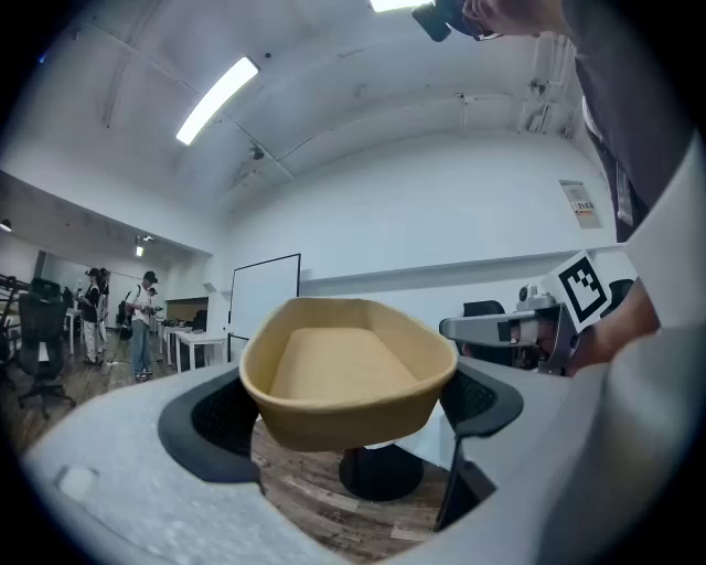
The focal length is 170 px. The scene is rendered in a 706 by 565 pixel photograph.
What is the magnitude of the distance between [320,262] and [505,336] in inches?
66.51

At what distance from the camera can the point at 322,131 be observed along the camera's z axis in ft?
5.144

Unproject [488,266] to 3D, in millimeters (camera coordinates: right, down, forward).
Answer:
(1159, -118, 1208)

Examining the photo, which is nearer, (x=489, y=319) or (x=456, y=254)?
(x=489, y=319)

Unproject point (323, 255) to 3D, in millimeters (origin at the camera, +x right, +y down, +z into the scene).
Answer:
(-317, -261, 1722)

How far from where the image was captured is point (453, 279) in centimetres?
130.8

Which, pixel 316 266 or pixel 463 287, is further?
pixel 316 266

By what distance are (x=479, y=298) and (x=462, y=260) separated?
35.3cm

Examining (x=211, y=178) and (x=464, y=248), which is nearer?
(x=464, y=248)

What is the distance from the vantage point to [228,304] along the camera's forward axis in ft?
7.794

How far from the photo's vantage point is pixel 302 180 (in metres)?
2.158

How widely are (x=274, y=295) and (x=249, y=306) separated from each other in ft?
1.495

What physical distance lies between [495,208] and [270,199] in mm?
2951

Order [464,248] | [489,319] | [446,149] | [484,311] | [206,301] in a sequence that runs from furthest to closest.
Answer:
[206,301] → [446,149] → [464,248] → [484,311] → [489,319]

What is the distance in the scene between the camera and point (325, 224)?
179.9 centimetres

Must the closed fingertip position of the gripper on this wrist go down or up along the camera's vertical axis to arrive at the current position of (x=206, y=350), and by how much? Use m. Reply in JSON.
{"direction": "down", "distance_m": 1.227}

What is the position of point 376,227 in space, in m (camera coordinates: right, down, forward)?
(0.219, -0.505, 1.552)

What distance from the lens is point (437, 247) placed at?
51.12 inches

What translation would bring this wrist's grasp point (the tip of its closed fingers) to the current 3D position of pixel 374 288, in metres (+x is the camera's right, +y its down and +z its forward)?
(0.188, 0.027, 1.462)

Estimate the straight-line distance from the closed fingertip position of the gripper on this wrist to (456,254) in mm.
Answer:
1414

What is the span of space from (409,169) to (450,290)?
4.349 feet

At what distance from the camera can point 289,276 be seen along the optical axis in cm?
161.5

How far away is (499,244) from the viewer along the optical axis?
1095 mm

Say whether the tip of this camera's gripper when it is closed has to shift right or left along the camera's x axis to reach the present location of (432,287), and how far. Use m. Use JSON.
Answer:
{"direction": "right", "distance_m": 0.680}

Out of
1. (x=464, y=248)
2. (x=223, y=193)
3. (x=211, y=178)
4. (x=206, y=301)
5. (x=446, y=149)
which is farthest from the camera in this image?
(x=206, y=301)

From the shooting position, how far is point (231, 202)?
8.406ft

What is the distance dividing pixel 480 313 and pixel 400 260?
2.534ft
